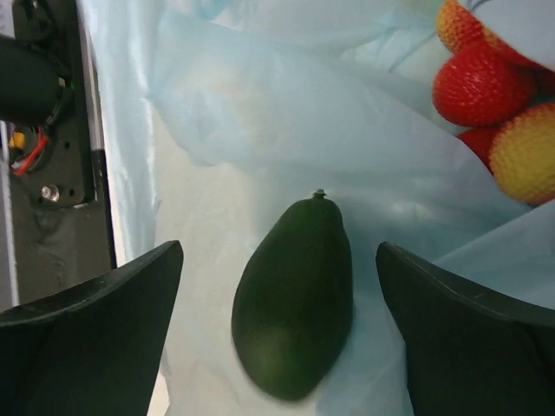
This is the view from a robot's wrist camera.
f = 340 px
how far apart the dark green fruit at pixel <295, 312> and the point at <62, 182>
Use a full sentence.
Measured point to point, the dark green fruit at pixel <295, 312> and the point at <62, 182> are 26.6cm apart.
How far into the scene is the dark green fruit at pixel <295, 312>, counting from the camera? Use a full sentence.
From where the picture was taken, the dark green fruit at pixel <295, 312> is about 11.3cm away.
Of the point at <159, 263> and the point at <62, 182>, which lies nearer to the camera? Use a full sentence.
Comparing how far the point at <159, 263> and the point at <62, 182> are from the camera, the nearer is the point at <159, 263>.
How much extra distance from the camera does the point at <217, 370> have compared with the point at <292, 270>? Use a full sentence.
The offset in depth of the point at <217, 370> relative to the point at <292, 270> is 12.1cm.
